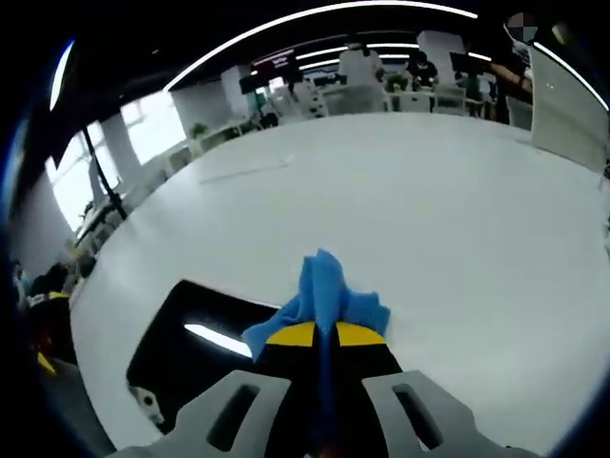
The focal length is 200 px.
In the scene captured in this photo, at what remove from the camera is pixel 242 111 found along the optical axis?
5330 mm

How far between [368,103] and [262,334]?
5.600ft

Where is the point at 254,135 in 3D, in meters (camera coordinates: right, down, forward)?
(-0.316, -0.513, 0.919)

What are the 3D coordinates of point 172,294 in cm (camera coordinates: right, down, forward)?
(-16.8, 7.1, 18.5)

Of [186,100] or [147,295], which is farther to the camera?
[186,100]

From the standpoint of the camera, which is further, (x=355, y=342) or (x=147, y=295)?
(x=147, y=295)

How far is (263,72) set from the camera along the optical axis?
7.030 feet

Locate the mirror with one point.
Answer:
(192,329)

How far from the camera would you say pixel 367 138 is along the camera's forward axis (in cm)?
44.6

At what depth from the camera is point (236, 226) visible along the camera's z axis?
26.7 centimetres

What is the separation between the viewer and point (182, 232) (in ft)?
0.99

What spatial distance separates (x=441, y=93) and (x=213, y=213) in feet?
9.91

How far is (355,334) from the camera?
0.09 metres

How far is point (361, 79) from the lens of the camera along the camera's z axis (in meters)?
1.63

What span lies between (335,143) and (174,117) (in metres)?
6.00

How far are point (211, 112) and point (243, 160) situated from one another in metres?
6.37

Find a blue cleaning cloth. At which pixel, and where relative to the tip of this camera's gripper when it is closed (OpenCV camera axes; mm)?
(323,291), offset (-6, -20, -8)

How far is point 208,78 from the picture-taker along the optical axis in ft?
14.19

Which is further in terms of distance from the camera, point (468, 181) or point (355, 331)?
point (468, 181)
